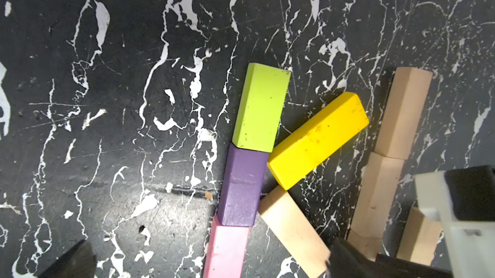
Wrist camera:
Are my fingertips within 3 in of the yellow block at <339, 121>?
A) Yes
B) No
B) No
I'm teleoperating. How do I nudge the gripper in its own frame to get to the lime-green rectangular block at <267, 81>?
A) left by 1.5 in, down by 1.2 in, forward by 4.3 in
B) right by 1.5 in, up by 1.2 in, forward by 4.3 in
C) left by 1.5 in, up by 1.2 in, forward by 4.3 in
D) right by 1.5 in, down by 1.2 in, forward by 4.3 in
B) right by 1.5 in, up by 1.2 in, forward by 4.3 in
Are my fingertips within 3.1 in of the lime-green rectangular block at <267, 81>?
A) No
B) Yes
A) No
